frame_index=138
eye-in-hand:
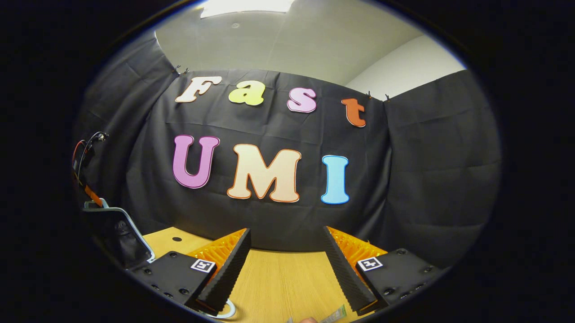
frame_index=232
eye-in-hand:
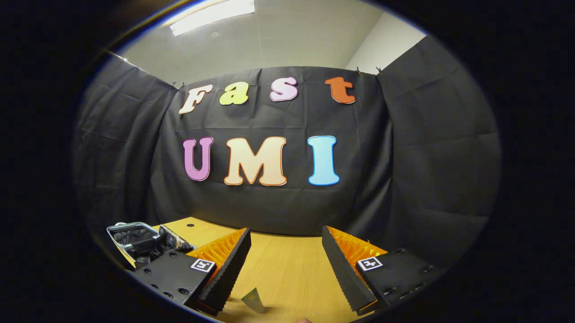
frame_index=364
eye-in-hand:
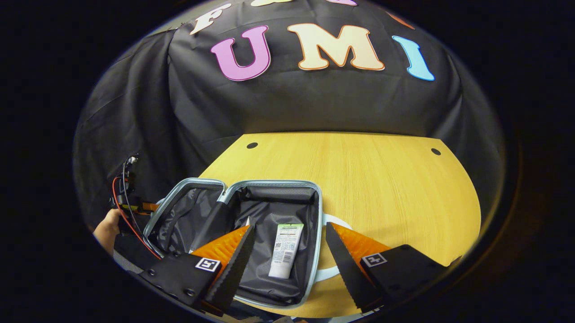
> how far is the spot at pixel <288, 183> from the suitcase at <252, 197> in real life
122mm
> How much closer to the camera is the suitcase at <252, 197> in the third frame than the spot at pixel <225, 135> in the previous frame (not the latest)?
450mm
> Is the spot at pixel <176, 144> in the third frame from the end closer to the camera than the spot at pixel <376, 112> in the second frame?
yes
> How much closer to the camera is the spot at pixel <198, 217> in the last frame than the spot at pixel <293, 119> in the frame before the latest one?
514mm
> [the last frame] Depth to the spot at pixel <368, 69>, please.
390mm
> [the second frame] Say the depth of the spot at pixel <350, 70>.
869mm
